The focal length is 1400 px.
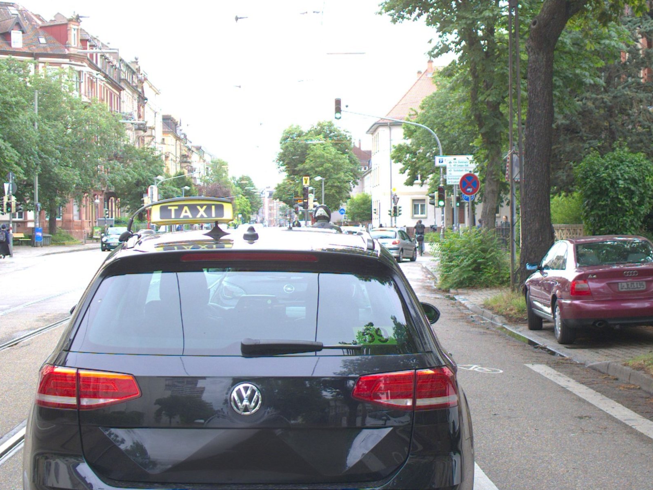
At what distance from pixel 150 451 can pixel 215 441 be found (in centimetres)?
23

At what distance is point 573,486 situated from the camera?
8399mm

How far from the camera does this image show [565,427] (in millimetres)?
10979

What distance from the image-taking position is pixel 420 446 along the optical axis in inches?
196

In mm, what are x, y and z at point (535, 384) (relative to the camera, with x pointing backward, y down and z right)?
(-13982, 1376, 2085)

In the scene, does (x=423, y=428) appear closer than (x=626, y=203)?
Yes

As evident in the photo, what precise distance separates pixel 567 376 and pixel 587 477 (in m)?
6.21

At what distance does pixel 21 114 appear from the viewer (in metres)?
77.9

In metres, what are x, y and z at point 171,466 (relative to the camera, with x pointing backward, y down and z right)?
(-4.86, 0.77, -0.54)

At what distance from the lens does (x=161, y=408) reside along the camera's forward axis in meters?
4.81

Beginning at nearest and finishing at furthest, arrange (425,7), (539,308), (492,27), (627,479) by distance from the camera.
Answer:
(627,479)
(539,308)
(492,27)
(425,7)

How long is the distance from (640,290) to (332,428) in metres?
13.8

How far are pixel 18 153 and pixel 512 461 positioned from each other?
6884 centimetres

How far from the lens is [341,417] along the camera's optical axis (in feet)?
15.8

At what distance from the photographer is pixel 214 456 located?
481 cm

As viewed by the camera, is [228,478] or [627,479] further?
[627,479]

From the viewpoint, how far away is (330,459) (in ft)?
15.9

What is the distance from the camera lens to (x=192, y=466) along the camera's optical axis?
4.86 m

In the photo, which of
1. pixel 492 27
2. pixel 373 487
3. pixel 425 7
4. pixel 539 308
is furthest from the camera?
pixel 425 7

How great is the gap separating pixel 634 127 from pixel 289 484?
36262 mm

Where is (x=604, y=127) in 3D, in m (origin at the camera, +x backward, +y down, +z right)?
(-42.07, -3.49, 8.34)

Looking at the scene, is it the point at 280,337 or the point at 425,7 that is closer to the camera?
the point at 280,337

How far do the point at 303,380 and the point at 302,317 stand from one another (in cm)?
23
